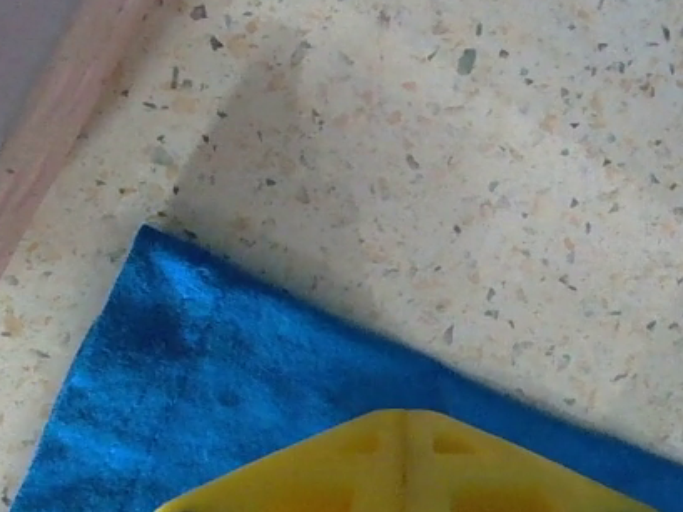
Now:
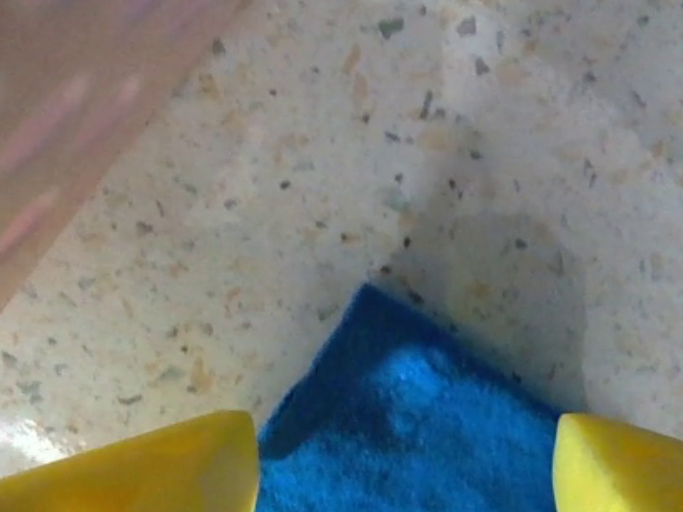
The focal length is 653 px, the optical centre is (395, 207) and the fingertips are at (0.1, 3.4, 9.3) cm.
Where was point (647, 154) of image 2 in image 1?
[361, 101]
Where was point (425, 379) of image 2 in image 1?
[202, 294]
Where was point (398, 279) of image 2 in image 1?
[173, 221]
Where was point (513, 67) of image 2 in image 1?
[242, 41]
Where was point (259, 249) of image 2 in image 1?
[50, 208]
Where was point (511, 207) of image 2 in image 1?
[258, 153]
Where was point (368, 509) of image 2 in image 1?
[174, 412]
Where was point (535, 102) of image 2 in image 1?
[264, 68]
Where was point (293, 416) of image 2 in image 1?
[97, 342]
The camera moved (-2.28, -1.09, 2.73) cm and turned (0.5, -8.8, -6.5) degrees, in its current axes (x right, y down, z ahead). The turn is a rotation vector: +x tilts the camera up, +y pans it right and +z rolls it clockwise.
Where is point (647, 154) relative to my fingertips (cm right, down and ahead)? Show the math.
Same point in image 1: (361, 101)
Lens distortion: small
Without the rotation = (361, 101) rotated by (-0.5, 8.8, 6.5) degrees = (473, 109)
Disparity in x = 473 − 647 = -174 px
Pixels from centre = 473 − 395 = 78 px
Depth = (focal length × move right − pixels from centre × move ahead) / disparity = (653 × (-2.28) − 78 × 2.73) / (-174) = (-1488.84 − 212.94) / (-174) = -1701.78 / (-174) = 9.8 cm
Right of the camera = (x − centre x) × depth / focal length = (647 − 395) × 9.8 / 653 = 3.8 cm
Down from the camera = (y − centre y) × depth / focal length = (154 − 207) × 9.8 / 653 = -0.8 cm
From the fingertips = (right, down, depth) − fingertips = (3.8, -0.8, 9.8) − (0.1, 3.4, 9.3) = (3.7, -4.2, 0.5) cm
Between the fingers? no
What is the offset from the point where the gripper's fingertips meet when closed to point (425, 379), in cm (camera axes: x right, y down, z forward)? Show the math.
Same point in image 1: (202, 294)
Lens distortion: small
Without the rotation = (202, 294) rotated by (-0.5, 8.8, 6.5) degrees = (298, 281)
Disparity in x = 298 − 425 = -127 px
Pixels from centre = 298 − 395 = -97 px
Depth = (focal length × move right − pixels from centre × move ahead) / disparity = (653 × (-2.28) − (-97) × 2.73) / (-127) = (-1488.84 − (-264.81)) / (-127) = -1224.03 / (-127) = 9.6 cm
Right of the camera = (x − centre x) × depth / focal length = (425 − 395) × 9.6 / 653 = 0.4 cm
Down from the camera = (y − centre y) × depth / focal length = (379 − 207) × 9.6 / 653 = 2.5 cm
From the fingertips = (right, down, depth) − fingertips = (0.4, 2.5, 9.6) − (0.1, 3.4, 9.3) = (0.3, -0.9, 0.3) cm
Between the fingers? maybe
